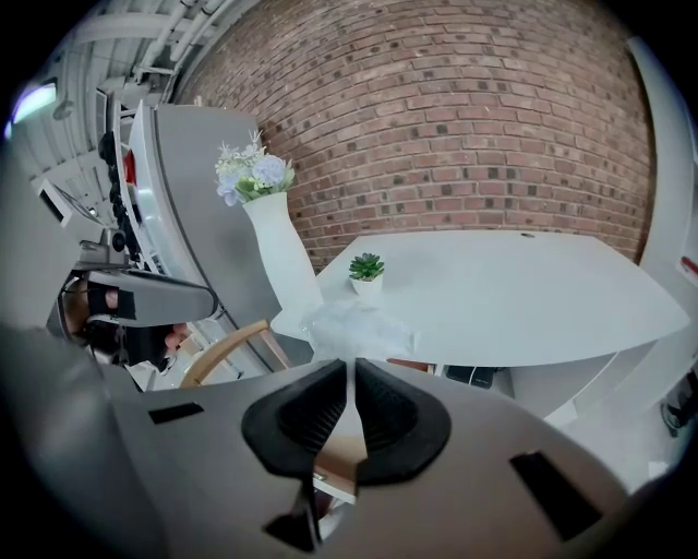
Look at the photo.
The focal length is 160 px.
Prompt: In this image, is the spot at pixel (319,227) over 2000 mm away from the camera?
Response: no

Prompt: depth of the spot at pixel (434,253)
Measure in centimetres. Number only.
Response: 46.7

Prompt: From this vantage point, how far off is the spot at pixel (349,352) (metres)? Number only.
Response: 0.114

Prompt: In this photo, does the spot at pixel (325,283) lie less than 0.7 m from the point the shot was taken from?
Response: yes

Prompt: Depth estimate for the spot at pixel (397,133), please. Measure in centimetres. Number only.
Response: 50.9

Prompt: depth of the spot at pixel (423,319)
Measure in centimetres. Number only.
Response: 25.9

